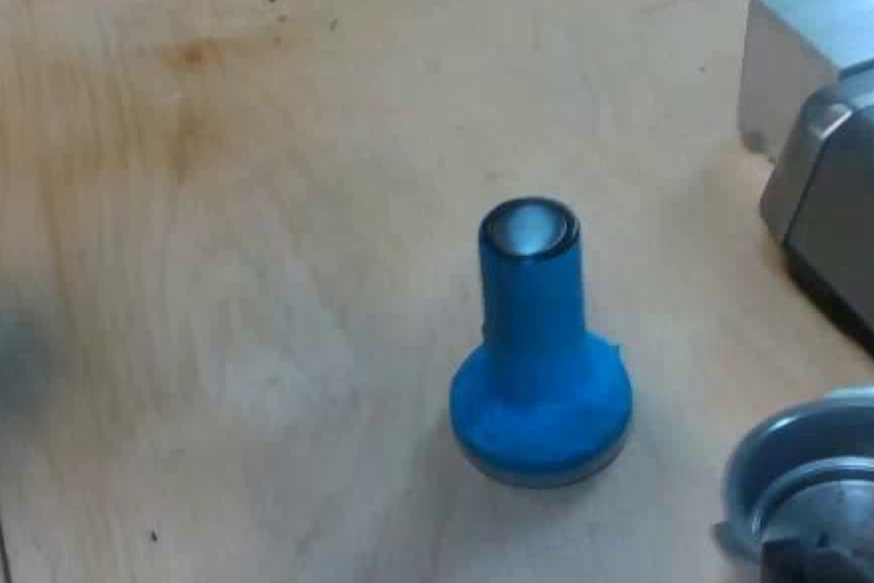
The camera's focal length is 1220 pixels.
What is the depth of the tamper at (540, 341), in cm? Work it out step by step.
Real size ≈ 7.7 cm
Opposite edges: (540, 198), (540, 486)
Size in pixels = 486 - 198 = 288 px
Distance = focal length · real size / size in pixels = 1220 · 7.7 / 288 = 32.6 cm
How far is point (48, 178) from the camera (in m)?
0.436
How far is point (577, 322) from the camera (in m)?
0.307
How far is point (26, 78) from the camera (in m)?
0.481
